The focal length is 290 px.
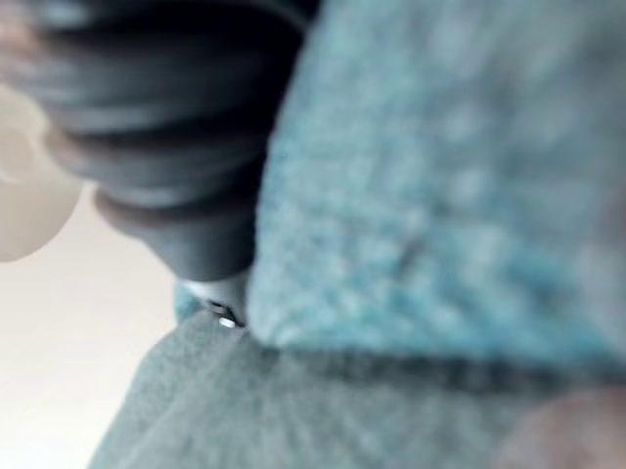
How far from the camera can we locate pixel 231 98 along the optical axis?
6.2 centimetres

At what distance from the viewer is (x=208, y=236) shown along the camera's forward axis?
8.0cm

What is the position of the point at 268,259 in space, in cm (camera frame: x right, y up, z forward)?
(-0.9, -0.4, 7.4)

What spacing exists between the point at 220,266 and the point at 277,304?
0.032 m

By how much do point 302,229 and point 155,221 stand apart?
0.121 feet

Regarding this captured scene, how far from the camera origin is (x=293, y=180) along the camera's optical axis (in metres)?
0.078

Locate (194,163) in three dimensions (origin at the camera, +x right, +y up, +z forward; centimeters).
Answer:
(-2.4, 1.7, 6.3)

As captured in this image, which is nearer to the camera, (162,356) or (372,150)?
(372,150)

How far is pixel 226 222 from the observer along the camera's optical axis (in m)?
0.076

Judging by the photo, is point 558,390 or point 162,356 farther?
point 162,356

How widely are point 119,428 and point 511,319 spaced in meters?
0.107

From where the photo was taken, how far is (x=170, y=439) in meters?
0.062

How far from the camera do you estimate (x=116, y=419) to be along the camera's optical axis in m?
0.096

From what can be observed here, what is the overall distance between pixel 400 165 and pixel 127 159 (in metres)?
0.056

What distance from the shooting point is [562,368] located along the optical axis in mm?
48

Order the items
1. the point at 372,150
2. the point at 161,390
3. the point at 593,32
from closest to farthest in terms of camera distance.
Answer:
1. the point at 593,32
2. the point at 372,150
3. the point at 161,390

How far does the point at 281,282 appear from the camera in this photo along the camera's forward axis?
68 millimetres

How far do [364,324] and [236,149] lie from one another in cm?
4.5

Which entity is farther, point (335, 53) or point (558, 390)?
point (335, 53)

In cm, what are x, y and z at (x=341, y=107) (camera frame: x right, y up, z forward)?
(0.9, 3.2, 6.9)

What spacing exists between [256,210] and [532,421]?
69 mm

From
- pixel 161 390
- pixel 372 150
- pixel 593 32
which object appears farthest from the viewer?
pixel 161 390

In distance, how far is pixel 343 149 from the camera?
0.069m
